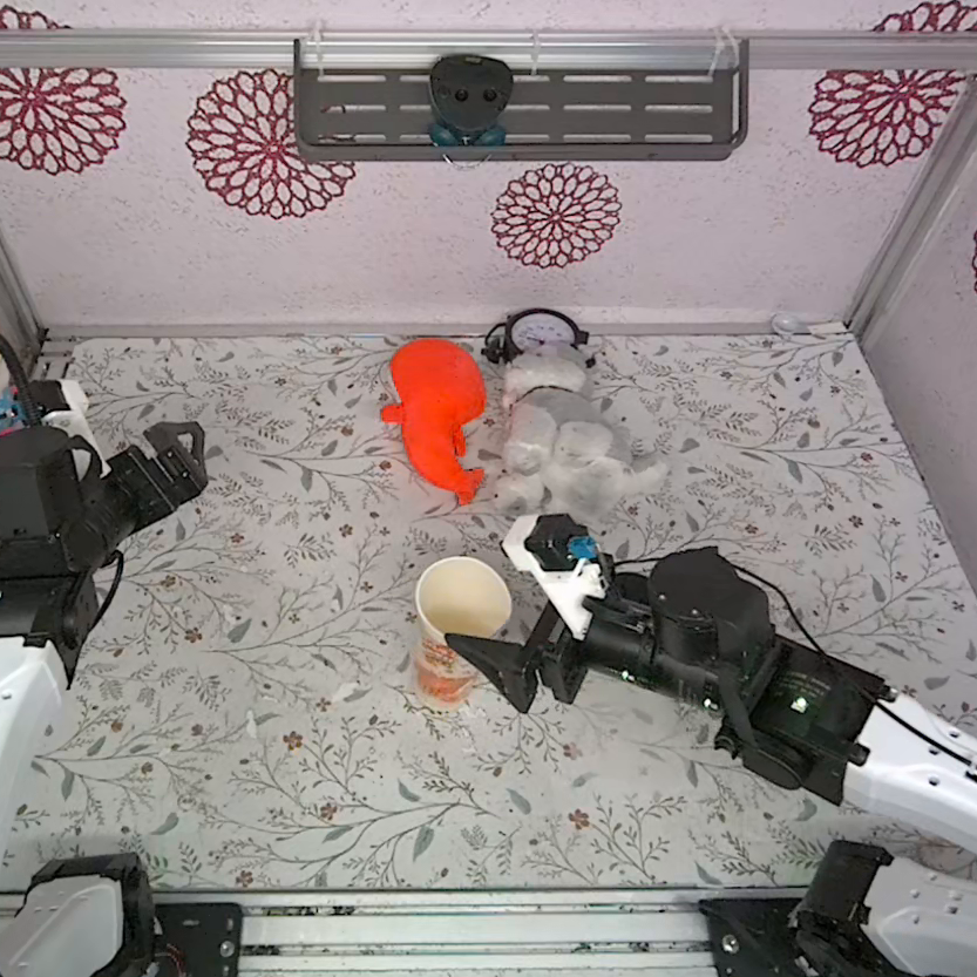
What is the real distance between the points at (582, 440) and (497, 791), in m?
0.374
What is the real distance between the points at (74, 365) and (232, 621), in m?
0.469
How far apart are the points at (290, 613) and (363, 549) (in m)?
0.115
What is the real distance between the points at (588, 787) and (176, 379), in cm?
72.2
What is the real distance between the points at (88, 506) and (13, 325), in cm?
67.2
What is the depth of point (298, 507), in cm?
105.8
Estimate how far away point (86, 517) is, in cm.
66.5
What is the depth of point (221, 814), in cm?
83.1
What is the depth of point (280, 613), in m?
0.962
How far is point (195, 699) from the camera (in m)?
0.904
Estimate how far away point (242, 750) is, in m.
0.868
